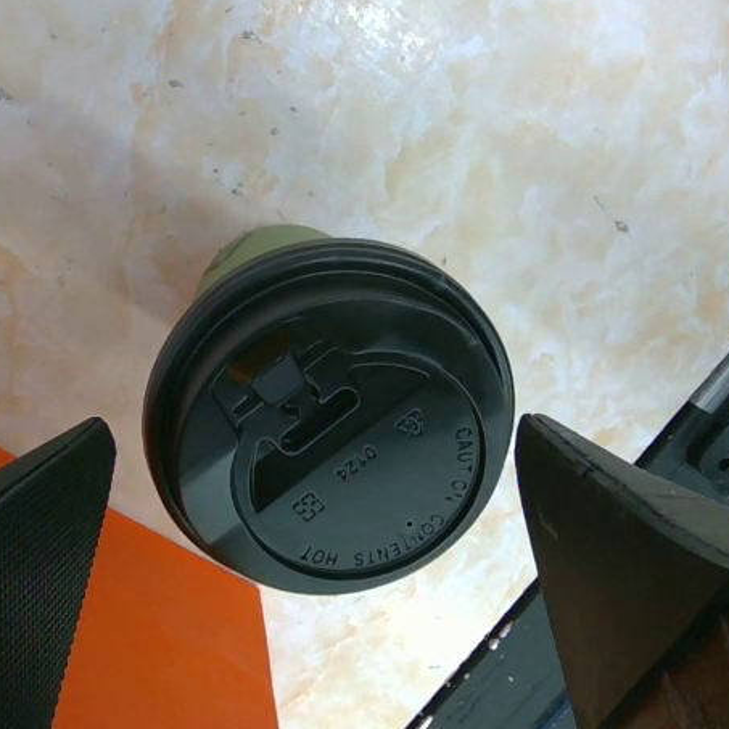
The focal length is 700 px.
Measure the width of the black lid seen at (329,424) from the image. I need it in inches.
About 3.1 inches.
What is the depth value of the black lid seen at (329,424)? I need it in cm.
About 14.3 centimetres.
